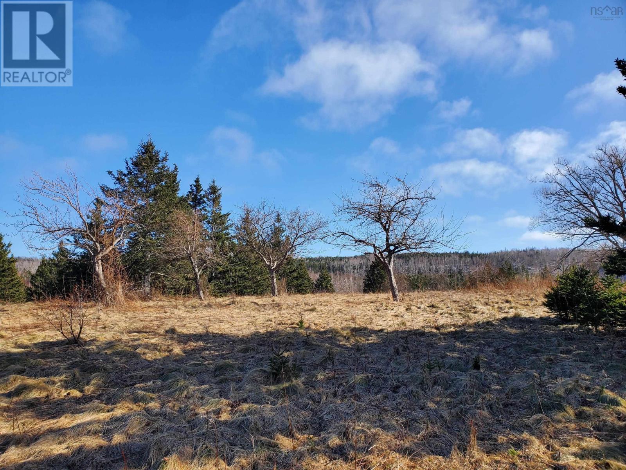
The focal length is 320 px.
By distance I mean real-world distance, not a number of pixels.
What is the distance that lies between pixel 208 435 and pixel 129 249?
20064 mm

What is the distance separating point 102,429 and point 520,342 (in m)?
6.64

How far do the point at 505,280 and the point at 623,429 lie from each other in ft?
53.5

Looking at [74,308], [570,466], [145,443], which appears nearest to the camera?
[570,466]

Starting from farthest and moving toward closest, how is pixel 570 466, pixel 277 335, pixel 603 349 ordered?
pixel 277 335 > pixel 603 349 > pixel 570 466

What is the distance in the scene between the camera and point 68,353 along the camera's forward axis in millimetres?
5809

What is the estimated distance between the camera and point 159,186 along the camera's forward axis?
24.2 metres

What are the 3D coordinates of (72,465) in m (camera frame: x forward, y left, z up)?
(2.83, 2.14, -2.05)

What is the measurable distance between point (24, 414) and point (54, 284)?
734 inches

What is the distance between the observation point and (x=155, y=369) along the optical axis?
203 inches

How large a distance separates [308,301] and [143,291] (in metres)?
9.35

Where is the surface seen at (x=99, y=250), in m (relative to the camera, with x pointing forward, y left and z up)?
(12.53, 8.44, -0.60)

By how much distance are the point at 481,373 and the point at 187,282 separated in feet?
70.1

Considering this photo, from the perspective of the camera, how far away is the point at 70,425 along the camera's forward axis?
133 inches

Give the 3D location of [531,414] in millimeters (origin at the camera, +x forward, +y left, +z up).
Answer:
(3402, -2345, -1930)

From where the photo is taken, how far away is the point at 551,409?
3.44 m

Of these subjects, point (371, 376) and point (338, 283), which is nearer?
point (371, 376)

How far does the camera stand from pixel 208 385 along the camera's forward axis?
4469mm

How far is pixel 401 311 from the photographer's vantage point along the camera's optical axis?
987 cm

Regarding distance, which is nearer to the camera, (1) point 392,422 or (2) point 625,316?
(1) point 392,422

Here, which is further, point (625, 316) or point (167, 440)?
point (625, 316)

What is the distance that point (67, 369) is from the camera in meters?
4.99

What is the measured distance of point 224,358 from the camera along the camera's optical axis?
575 cm
